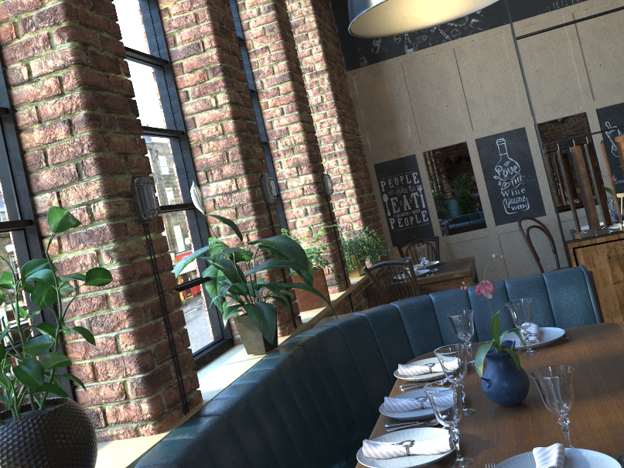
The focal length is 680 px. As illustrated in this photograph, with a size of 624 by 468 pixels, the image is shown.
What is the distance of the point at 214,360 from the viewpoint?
290 centimetres

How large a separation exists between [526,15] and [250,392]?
4695 mm

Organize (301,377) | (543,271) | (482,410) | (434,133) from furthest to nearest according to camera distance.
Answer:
(434,133)
(543,271)
(301,377)
(482,410)

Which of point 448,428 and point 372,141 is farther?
point 372,141

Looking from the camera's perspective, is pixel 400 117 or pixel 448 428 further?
pixel 400 117

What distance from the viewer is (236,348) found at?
3082 millimetres

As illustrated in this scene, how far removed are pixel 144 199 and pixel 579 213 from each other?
4.63 meters

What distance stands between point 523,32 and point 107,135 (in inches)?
185

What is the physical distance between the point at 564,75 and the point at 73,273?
4.89 m

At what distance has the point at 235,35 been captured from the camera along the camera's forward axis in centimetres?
335

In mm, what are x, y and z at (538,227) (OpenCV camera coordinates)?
(1846, -62, 5713)

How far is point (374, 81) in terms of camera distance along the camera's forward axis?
612 centimetres

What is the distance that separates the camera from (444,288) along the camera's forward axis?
15.8 ft

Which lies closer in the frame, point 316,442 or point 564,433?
point 564,433

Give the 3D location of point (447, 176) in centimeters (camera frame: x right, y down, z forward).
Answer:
(118, -50, 604)

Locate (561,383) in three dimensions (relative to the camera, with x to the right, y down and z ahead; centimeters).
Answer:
(56, 33, 159)

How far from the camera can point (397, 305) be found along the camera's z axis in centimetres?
331

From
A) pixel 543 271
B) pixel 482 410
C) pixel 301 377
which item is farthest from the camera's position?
pixel 543 271

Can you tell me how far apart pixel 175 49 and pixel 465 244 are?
3650mm

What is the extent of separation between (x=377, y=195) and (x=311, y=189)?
6.60 feet

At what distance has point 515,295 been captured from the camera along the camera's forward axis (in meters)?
3.20

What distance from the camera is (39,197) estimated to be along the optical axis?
198cm

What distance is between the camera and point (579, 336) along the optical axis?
2653 millimetres
